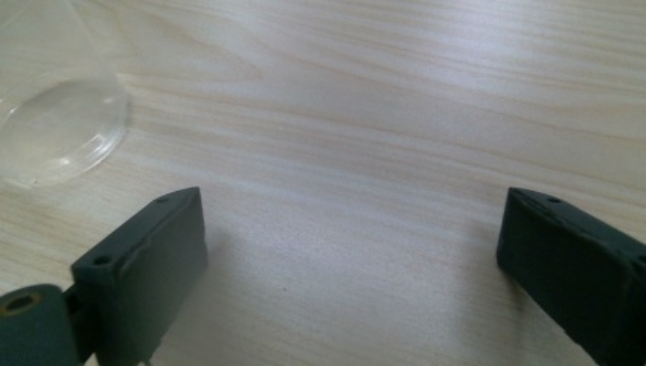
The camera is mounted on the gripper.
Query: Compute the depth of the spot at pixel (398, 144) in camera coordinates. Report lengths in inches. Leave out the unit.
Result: 4.8
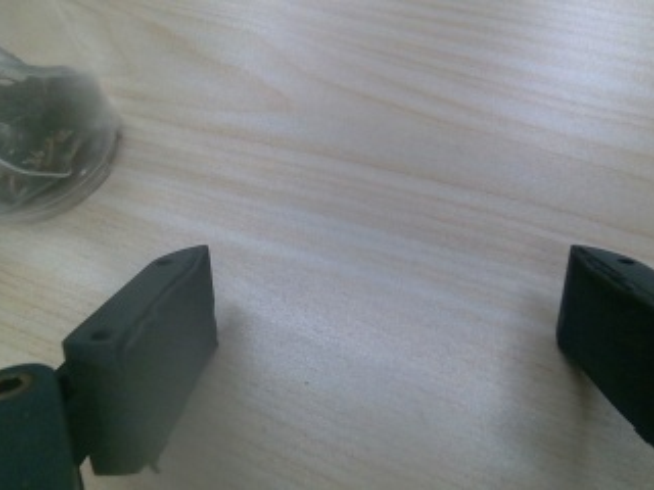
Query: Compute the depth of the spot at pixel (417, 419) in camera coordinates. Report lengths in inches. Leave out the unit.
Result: 3.8
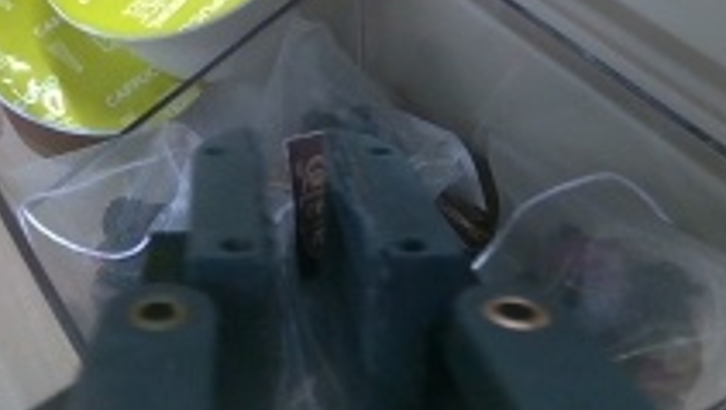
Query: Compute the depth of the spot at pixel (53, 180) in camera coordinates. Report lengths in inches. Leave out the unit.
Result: 4.8
